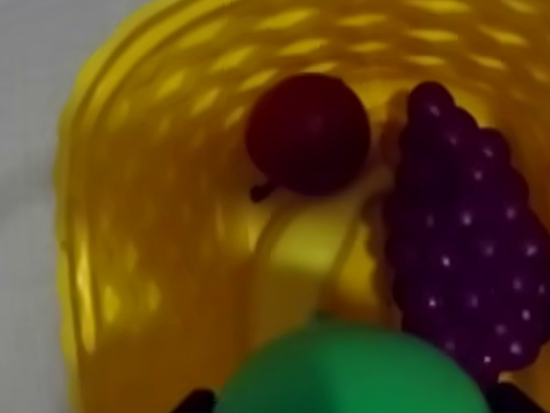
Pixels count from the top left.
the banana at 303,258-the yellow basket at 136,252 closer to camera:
yellow basket
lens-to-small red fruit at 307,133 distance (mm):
218
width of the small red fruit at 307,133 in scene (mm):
51
